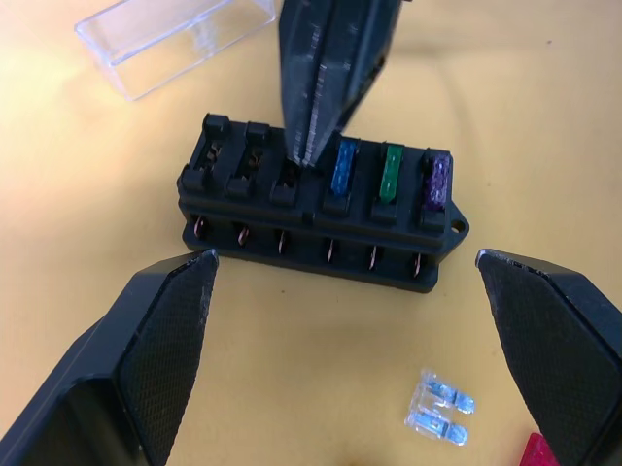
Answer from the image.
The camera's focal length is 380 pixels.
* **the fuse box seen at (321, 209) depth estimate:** 12.4 centimetres
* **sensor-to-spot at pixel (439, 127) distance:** 17.0 centimetres
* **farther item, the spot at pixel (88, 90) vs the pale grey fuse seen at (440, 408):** The spot at pixel (88, 90)
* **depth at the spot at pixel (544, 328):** 7.4 centimetres
